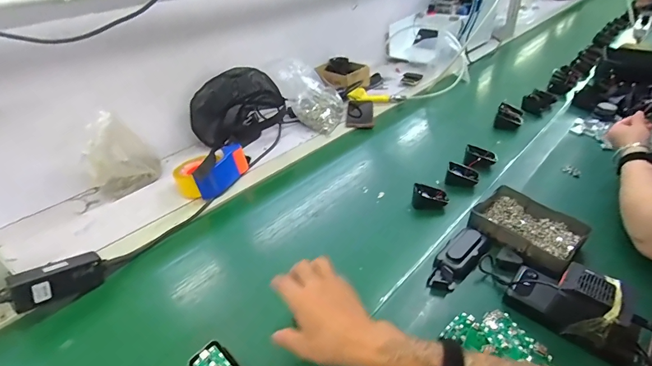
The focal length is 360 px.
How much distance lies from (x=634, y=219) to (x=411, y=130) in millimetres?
550

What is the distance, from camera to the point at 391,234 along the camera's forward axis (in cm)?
81.1

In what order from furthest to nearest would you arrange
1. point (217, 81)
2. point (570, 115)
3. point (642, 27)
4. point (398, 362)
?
point (642, 27)
point (570, 115)
point (217, 81)
point (398, 362)

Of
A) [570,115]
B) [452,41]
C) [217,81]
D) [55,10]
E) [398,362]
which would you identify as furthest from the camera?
[452,41]

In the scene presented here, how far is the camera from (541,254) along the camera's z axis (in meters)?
0.543

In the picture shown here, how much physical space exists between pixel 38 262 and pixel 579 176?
1092 mm

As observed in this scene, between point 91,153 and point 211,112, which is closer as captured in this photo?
point 91,153

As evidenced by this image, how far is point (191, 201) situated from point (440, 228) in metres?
0.533

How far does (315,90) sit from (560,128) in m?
0.666

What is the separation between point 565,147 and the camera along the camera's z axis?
85.7cm

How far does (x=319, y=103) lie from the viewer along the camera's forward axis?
39.80 inches

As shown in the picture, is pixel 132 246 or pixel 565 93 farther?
pixel 565 93

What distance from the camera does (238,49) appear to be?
1.958 meters

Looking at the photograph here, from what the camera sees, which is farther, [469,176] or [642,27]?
[642,27]

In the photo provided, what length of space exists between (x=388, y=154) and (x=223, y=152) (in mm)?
462

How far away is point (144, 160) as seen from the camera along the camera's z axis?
80.8 centimetres

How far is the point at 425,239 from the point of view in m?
0.794

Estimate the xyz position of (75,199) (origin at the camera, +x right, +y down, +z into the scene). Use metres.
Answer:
(-0.547, 0.037, 0.779)

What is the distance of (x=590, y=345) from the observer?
44.9 cm

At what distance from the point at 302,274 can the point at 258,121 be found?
2.254 feet

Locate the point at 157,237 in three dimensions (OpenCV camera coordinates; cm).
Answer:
(-31.5, 10.3, 66.2)

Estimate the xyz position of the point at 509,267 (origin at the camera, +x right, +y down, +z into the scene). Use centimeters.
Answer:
(29.1, 13.5, 55.9)

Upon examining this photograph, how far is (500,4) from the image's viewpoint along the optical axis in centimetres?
165.4
